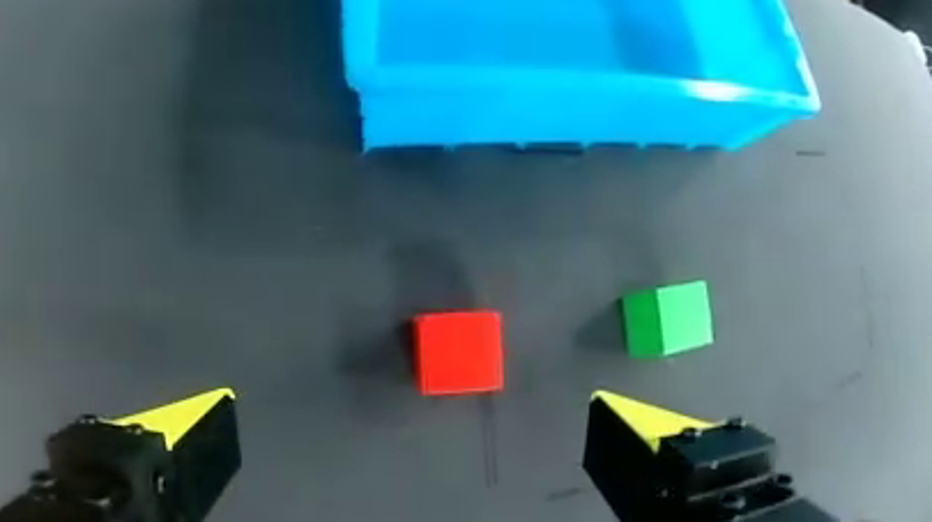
The red cube is at a depth of 0.172 m.
A gripper closing on the red cube needs an opening of about 0.034 m.
